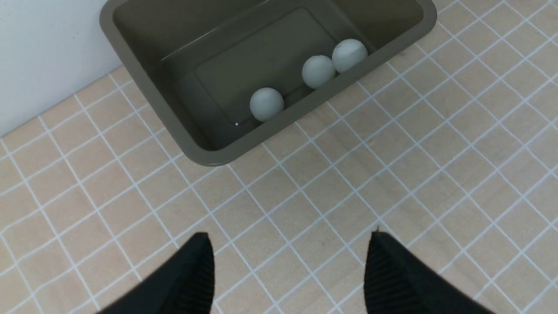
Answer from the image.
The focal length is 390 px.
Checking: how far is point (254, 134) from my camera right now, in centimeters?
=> It's about 37.1 cm away.
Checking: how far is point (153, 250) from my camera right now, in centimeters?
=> It's about 42.1 cm away.
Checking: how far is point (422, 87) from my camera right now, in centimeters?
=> It's about 49.4 cm away.
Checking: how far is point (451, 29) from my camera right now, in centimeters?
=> It's about 52.7 cm away.
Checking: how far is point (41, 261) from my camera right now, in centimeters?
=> It's about 41.7 cm away.
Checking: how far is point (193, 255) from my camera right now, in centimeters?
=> It's about 9.8 cm away.
